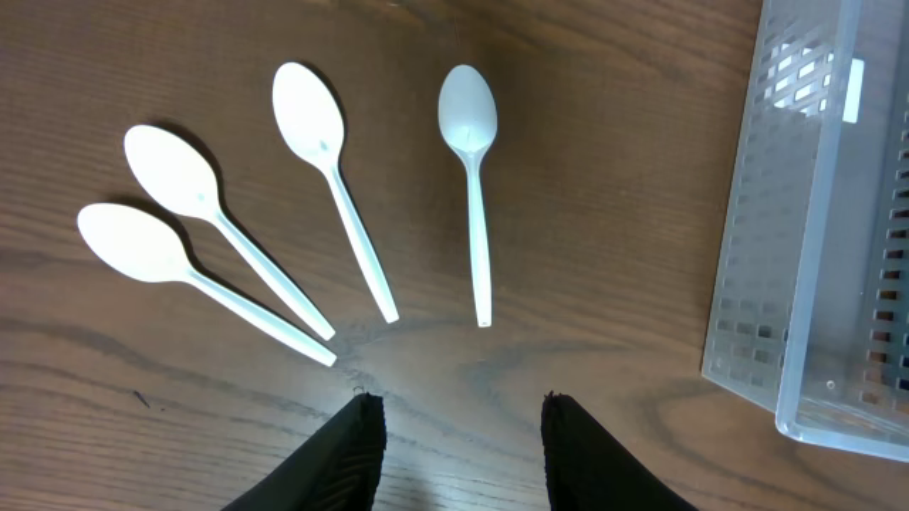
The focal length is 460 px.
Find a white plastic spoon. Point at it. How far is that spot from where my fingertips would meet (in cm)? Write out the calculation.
Where the fingertips would meet: pixel (453, 419), depth ≈ 9.5 cm
White plastic spoon: pixel (175, 175), depth ≈ 27.8 cm
Forward = object depth − fingertip depth = 27.8 − 9.5 = 18.3 cm
Right of the fingertips ≈ -17.1 cm
Down from the fingertips ≈ -8.3 cm
Straight-line distance = √(forward² + right² + down²) = √(18.3² + (-17.1)² + (-8.3)²) = 26.4 cm
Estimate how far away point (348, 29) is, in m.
0.296
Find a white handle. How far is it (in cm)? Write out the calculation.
Location: (266, 268)
Opposite edges: (216, 220), (332, 336)
Apparent size = √((332 − 216)² + (336 − 220)²) = 164 px
Actual size ≈ 10.0 cm
Depth = focal length × actual size / apparent size = 460 × 10.0 / 164 = 28.0 cm
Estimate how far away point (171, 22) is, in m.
0.288
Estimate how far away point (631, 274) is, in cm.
30.2
